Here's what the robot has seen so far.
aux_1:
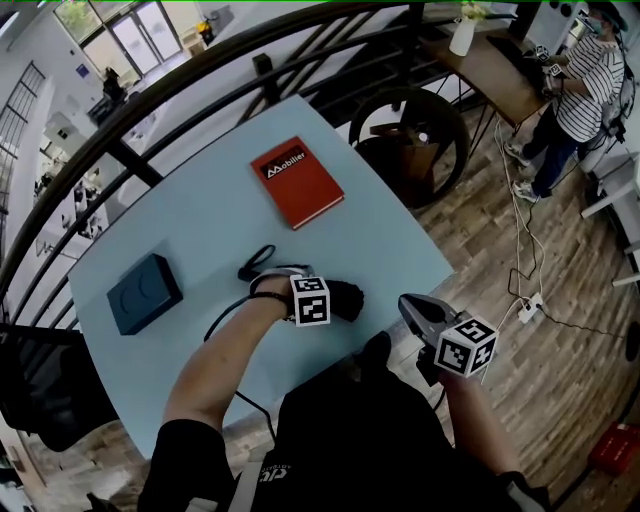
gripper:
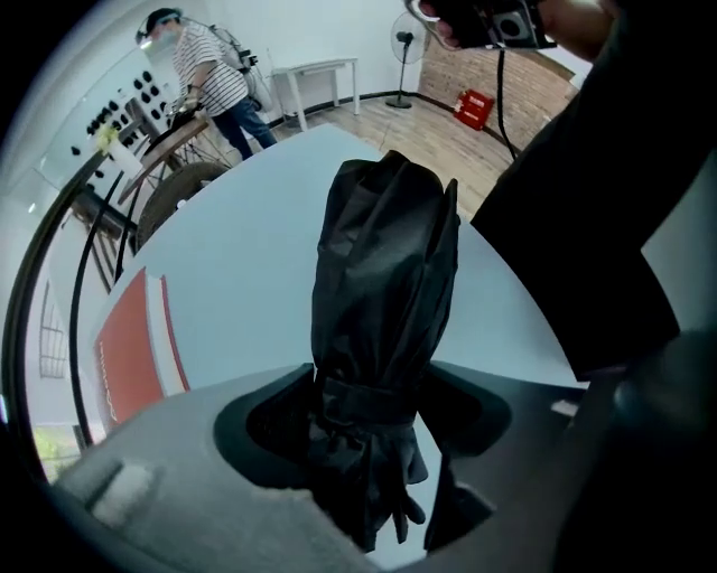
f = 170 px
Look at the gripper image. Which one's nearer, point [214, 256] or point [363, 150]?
point [214, 256]
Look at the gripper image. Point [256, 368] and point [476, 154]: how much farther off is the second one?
~135.1 cm
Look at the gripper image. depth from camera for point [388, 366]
~7.4 cm
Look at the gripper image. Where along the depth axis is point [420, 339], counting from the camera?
~7.7 cm
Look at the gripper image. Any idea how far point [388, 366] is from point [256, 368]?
~12.5 cm
